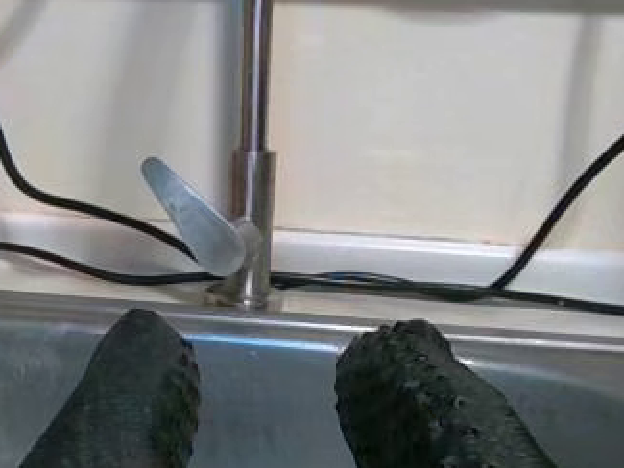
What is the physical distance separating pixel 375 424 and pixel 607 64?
0.429m

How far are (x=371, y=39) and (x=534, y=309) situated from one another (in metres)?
0.188

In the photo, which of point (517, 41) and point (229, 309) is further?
point (517, 41)

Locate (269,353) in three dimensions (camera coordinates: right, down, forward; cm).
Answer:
(-2.2, 6.2, 39.2)

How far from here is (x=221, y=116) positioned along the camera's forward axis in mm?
483

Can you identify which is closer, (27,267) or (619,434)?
(619,434)

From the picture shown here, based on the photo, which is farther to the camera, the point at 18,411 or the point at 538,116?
the point at 538,116

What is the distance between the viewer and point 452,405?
7.7cm

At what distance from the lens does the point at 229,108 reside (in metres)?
0.483

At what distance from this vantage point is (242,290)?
1.396 ft

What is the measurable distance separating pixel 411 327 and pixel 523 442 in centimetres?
2.8

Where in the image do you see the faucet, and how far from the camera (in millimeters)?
(256, 71), 414 millimeters

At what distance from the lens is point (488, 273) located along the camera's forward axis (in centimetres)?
47.8

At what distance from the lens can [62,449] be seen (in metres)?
0.065

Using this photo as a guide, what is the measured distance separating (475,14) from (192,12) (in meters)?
0.168

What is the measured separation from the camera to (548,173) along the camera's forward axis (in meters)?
0.480

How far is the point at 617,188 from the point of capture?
0.481m

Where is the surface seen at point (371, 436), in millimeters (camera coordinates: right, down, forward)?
(7, 24, 91)
